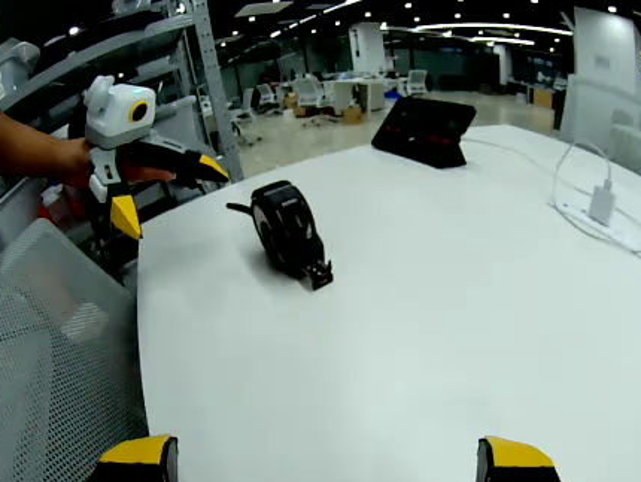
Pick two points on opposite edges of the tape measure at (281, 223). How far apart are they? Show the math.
Actual size ≈ 12.2 cm
Edge pixels: (256, 189), (327, 282)
Size in the image = √((327 - 256)² + (282 - 189)²) = 117 px
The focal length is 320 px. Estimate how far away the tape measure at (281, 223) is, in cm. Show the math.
Depth = focal length × actual size / size in the image = 320 × 12.2 / 117 = 33.4 cm
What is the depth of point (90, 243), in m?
0.945
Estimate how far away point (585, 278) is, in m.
0.251
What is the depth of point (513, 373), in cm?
19.4
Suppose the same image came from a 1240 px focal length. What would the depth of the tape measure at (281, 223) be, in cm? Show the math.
Depth = focal length × actual size / size in the image = 1240 × 12.2 / 117 = 129.3 cm
